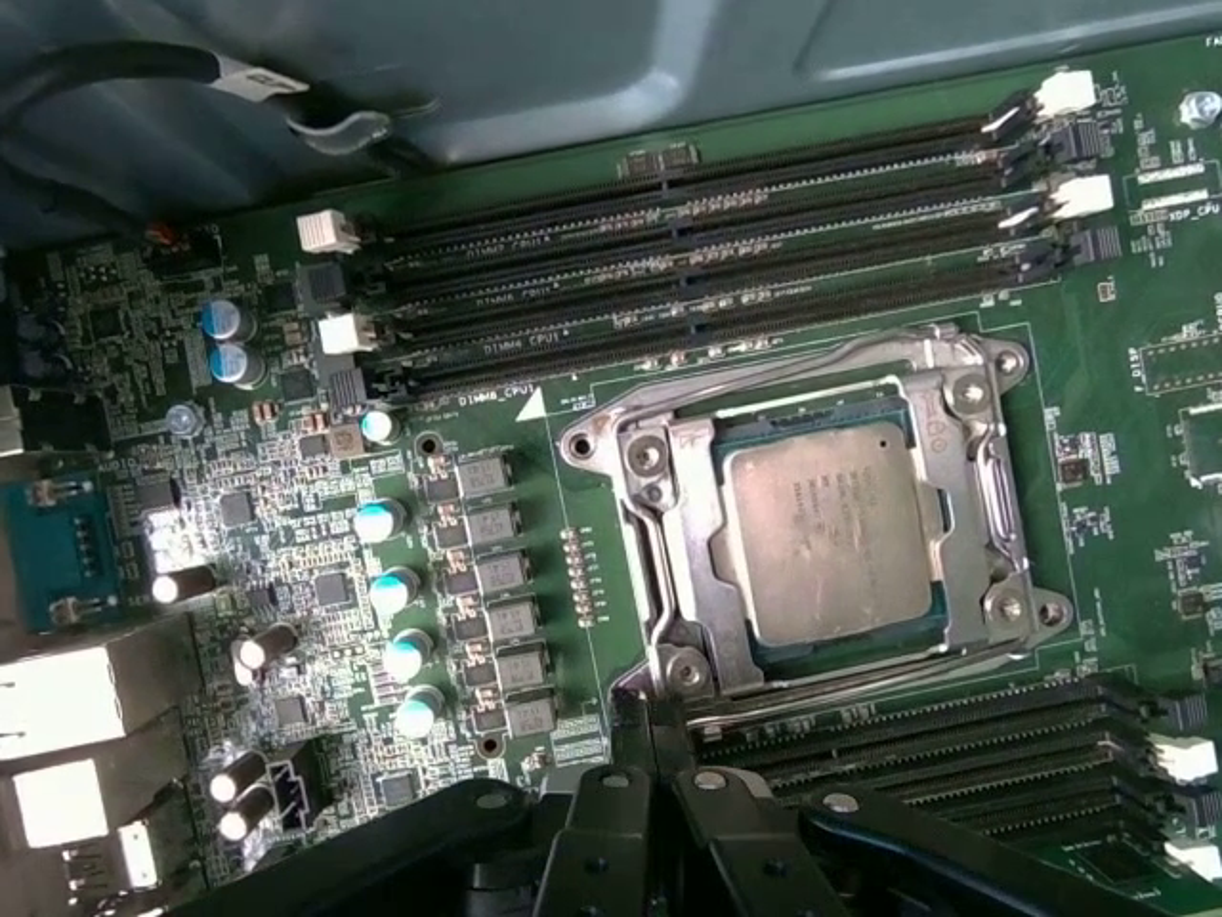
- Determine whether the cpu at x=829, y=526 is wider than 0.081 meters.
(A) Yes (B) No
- B
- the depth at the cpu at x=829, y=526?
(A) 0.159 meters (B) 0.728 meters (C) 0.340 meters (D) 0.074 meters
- A
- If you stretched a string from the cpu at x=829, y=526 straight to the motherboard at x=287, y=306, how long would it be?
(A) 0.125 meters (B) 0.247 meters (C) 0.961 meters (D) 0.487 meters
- A
